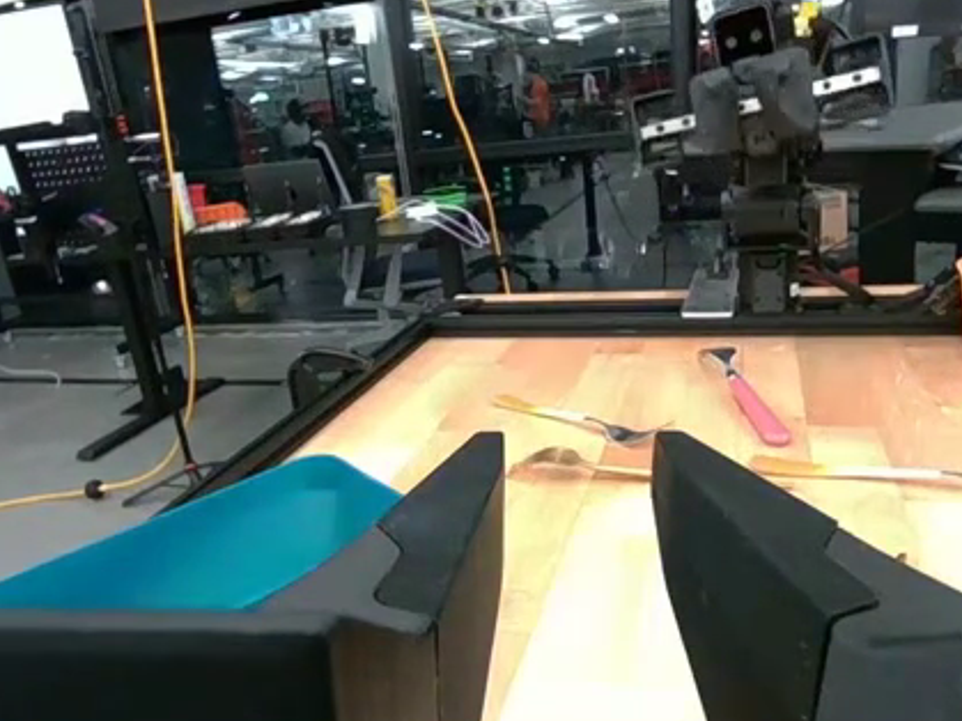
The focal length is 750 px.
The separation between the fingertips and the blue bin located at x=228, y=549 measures 0.37 m.
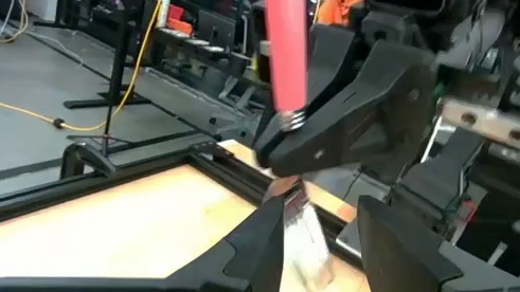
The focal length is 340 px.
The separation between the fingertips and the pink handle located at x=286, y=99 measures 0.04 m.
